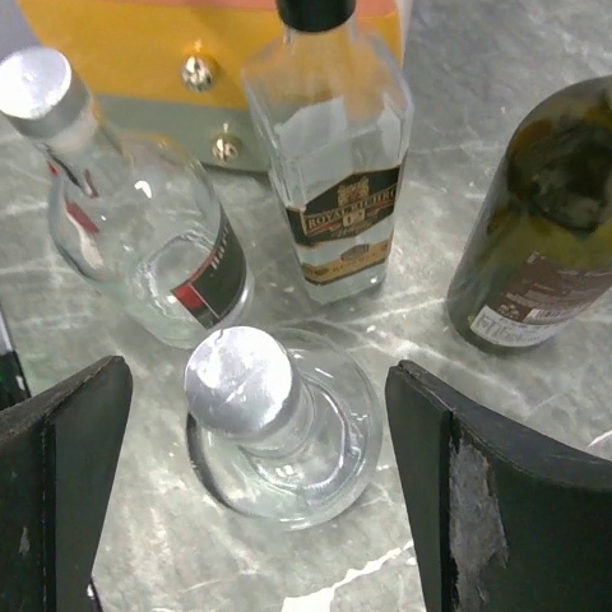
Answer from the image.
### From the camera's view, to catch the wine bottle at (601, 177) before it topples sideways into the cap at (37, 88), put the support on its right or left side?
left

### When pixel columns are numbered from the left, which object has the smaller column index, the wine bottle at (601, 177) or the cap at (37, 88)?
the cap

